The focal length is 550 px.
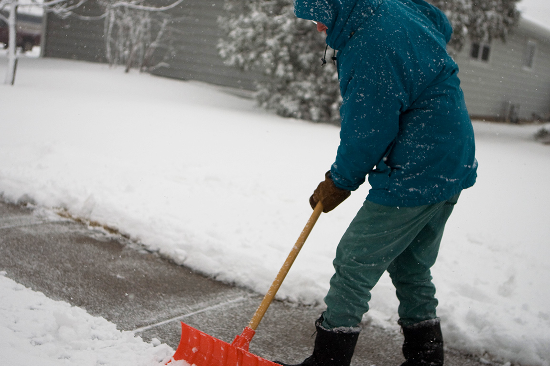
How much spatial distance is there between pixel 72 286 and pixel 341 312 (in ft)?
5.31

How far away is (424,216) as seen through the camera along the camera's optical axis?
210 cm

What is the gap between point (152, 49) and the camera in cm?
1467

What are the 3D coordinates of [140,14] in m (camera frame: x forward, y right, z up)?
(14.22, -3.52, 4.42)

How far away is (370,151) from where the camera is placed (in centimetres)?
199

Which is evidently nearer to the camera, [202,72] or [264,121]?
[264,121]

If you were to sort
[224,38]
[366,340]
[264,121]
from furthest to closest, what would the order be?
1. [224,38]
2. [264,121]
3. [366,340]

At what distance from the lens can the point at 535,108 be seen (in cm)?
2172

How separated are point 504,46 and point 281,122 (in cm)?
1138

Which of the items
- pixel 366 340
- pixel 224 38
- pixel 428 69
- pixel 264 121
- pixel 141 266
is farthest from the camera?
pixel 224 38

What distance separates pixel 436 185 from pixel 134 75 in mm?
12943

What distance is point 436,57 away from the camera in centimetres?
199

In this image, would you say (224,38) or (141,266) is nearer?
(141,266)

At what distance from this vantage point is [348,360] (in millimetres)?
2164

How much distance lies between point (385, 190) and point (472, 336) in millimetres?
1254

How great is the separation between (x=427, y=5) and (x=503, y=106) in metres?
18.9

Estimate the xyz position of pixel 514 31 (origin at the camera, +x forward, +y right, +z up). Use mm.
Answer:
(16657, 7244, 4602)

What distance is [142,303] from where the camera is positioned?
293cm

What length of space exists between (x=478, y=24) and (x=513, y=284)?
10.7m

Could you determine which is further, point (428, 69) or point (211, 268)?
point (211, 268)

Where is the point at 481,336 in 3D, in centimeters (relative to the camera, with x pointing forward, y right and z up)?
(282, 105, -79)

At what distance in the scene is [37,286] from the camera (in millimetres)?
2897

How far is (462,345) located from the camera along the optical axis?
2.82 metres
